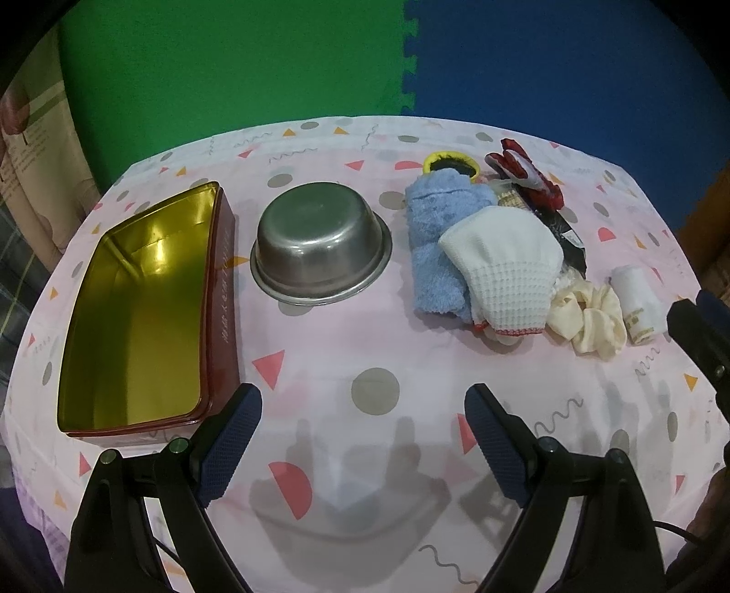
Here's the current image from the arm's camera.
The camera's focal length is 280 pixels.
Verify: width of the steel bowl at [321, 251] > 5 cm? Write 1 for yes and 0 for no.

1

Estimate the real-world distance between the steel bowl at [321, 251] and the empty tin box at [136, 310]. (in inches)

around 8.1 in

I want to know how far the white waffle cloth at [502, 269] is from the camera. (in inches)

around 6.2 in

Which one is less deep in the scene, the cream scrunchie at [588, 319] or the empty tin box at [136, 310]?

the cream scrunchie

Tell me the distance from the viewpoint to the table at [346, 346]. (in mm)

around 197 mm

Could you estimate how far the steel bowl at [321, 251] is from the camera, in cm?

around 20.0 cm

